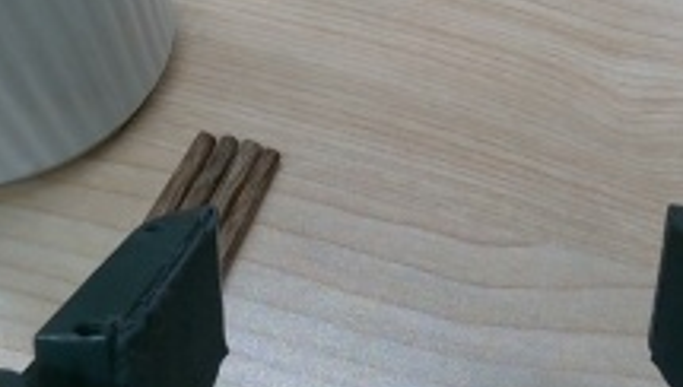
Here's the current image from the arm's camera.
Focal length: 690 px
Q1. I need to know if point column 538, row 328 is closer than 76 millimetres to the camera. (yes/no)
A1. no

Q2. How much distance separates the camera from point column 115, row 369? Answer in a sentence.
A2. The distance from the camera to point column 115, row 369 is 64 millimetres.

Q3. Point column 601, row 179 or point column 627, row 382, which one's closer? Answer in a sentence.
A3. Of point column 627, row 382 and point column 601, row 179, the shallower in depth is point column 627, row 382.

